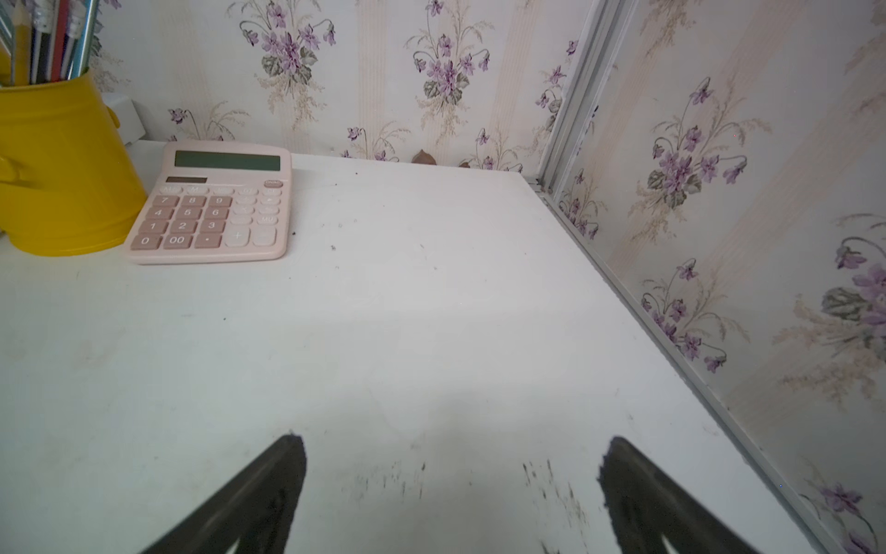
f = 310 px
Operator question: is the calculator to the gripper's left in this view? Yes or no?
yes

Given the gripper's current pointing direction, how far ahead of the fingertips is the calculator?
21.8 cm

